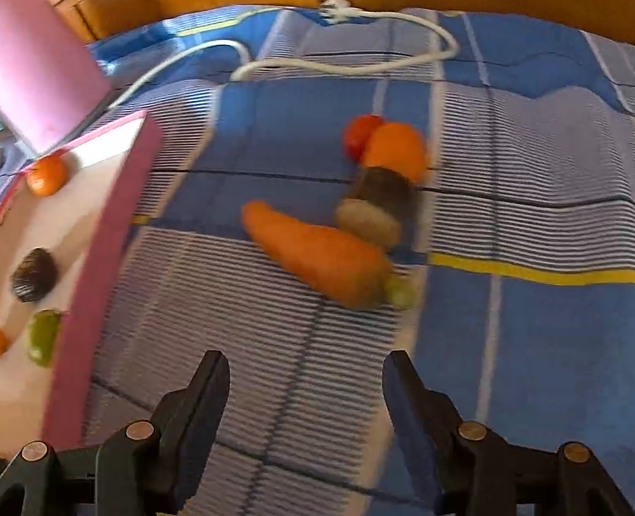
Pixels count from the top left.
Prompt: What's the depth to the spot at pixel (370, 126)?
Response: About 20.7 cm.

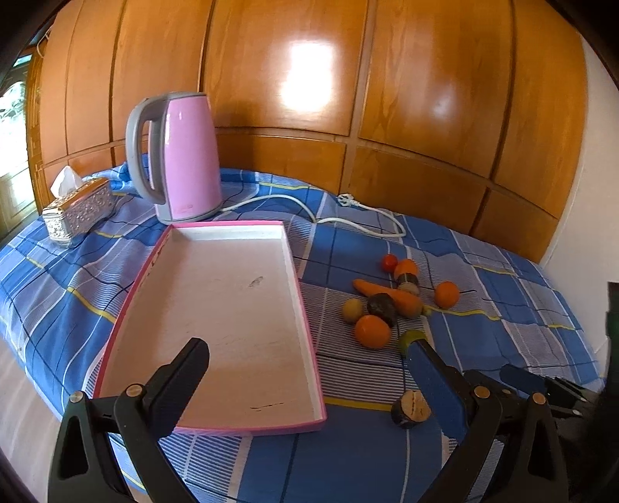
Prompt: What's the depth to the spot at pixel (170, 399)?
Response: About 6.7 cm.

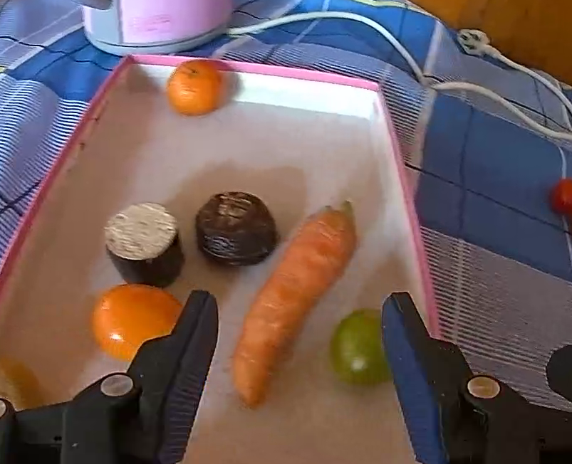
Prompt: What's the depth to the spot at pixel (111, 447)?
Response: About 6.3 cm.

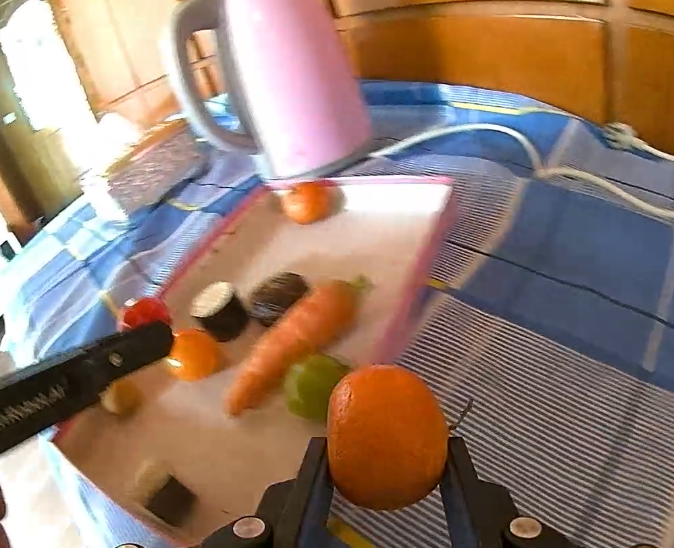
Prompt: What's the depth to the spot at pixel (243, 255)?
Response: About 35.0 cm.

